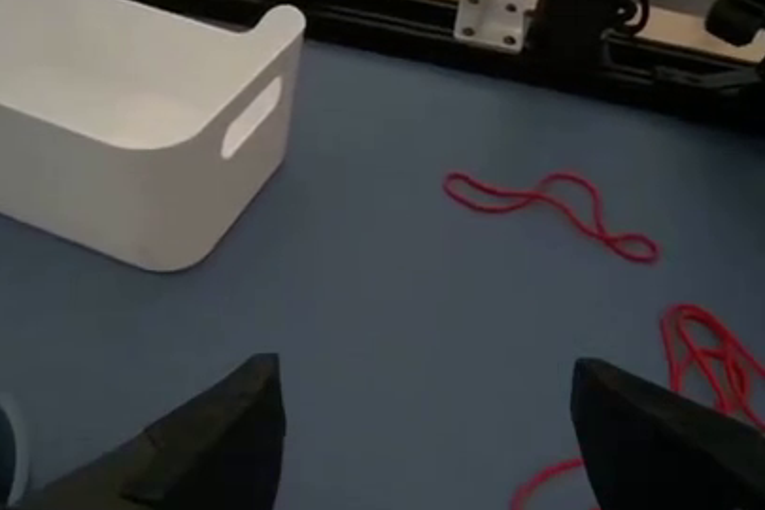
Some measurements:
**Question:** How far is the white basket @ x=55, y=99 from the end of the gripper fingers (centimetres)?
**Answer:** 34.5 cm

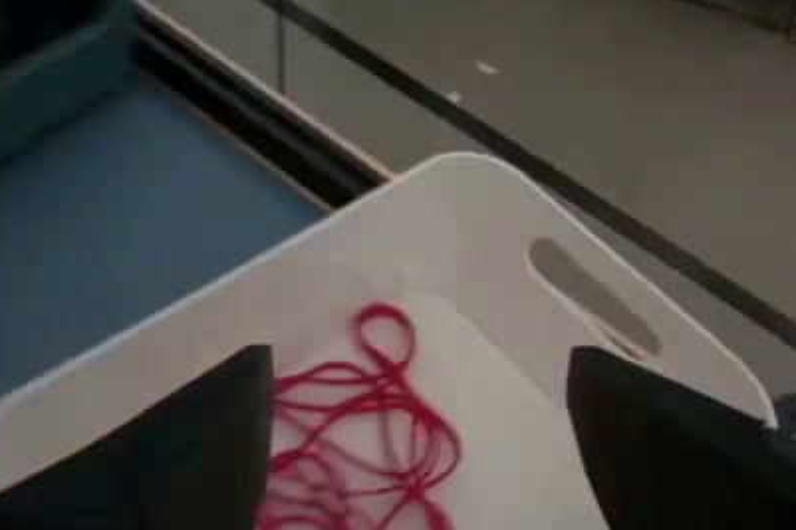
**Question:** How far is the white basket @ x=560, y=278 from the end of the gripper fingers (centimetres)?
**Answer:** 14.0 cm

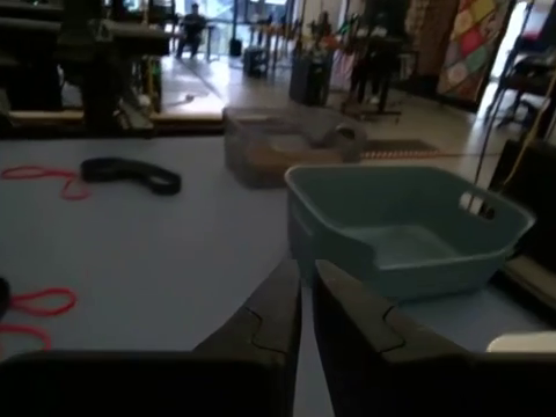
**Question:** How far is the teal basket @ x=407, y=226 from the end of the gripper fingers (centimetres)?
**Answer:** 36.6 cm

